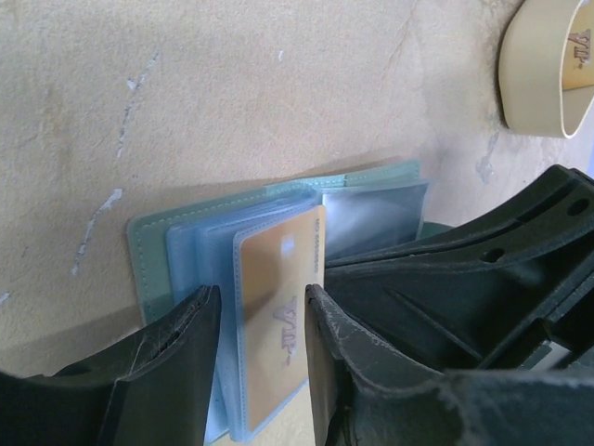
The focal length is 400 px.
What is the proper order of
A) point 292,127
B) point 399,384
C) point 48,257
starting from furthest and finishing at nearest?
point 292,127, point 48,257, point 399,384

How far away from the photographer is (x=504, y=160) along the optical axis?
1.142 ft

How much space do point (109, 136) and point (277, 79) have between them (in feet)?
0.23

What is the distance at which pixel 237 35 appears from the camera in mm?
145

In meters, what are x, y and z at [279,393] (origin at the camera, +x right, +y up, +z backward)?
(-0.008, -0.078, -0.181)

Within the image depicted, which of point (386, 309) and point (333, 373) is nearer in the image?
point (333, 373)

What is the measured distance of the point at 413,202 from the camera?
23.7cm

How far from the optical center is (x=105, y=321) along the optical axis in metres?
0.13

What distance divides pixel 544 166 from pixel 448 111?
232 millimetres

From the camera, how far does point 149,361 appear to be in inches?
2.95

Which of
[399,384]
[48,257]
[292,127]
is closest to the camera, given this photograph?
[399,384]

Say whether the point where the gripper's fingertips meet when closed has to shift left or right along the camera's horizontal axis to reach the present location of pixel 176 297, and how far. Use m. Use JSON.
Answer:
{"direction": "left", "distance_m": 0.032}

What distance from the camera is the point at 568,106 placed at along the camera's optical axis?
338 mm

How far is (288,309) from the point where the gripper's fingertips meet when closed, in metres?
0.03

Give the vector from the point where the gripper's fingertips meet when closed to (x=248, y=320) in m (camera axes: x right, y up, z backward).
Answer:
(-0.006, -0.012, -0.009)

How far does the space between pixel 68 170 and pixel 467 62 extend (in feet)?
0.83

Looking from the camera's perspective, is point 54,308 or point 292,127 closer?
point 54,308

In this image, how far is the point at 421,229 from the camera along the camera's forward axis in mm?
247

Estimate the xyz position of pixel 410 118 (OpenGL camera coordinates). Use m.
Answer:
(0.066, 0.061, -0.235)

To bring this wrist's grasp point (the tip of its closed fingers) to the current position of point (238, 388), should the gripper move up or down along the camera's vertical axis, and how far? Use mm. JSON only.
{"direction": "down", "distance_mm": 41}

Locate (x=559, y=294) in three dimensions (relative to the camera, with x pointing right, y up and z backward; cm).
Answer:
(9.5, -2.6, -14.7)

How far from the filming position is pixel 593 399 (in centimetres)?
3.2

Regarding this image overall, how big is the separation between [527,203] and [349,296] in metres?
0.09

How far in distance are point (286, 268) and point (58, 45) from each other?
0.11 metres

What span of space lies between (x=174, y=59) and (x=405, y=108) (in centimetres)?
14.2

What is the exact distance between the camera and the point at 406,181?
0.763ft

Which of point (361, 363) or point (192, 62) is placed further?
point (192, 62)
